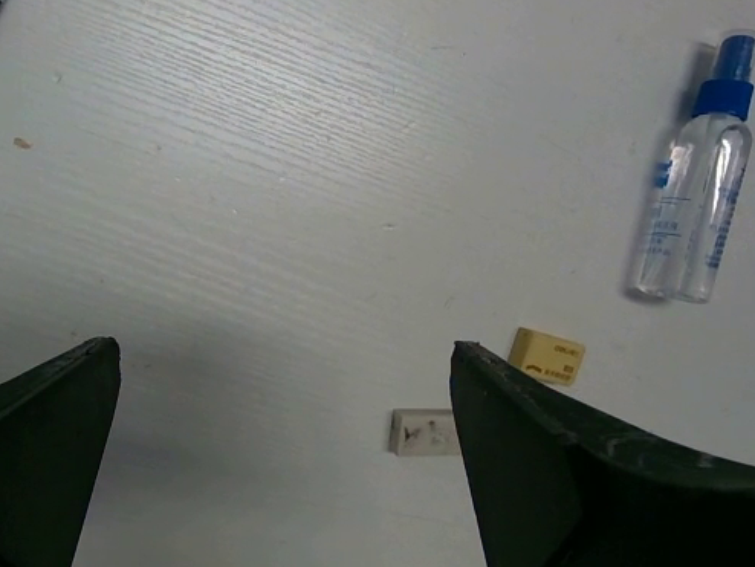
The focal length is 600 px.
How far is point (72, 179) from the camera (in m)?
0.241
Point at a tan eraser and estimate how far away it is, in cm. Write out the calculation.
Position in the image: (544, 353)
Opposite edges: (511, 347), (580, 368)
Apparent size = √((580 - 511)² + (368 - 347)²) = 72 px
Physical size ≈ 3.6 cm
Distance = focal length × physical size / apparent size = 600 × 3.6 / 72 = 30.0 cm
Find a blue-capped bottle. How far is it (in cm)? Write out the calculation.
Position in the image: (690, 205)
Opposite edges: (665, 300), (738, 33)
Apparent size = √((738 - 665)² + (300 - 33)²) = 277 px
Physical size ≈ 13.1 cm
Distance = focal length × physical size / apparent size = 600 × 13.1 / 277 = 28.4 cm
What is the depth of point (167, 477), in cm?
27.0
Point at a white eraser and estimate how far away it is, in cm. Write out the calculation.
Position in the image: (422, 431)
Opposite edges: (424, 408), (424, 456)
Apparent size = 456 - 408 = 48 px
Physical size ≈ 2.3 cm
Distance = focal length × physical size / apparent size = 600 × 2.3 / 48 = 28.8 cm
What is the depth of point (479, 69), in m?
0.274
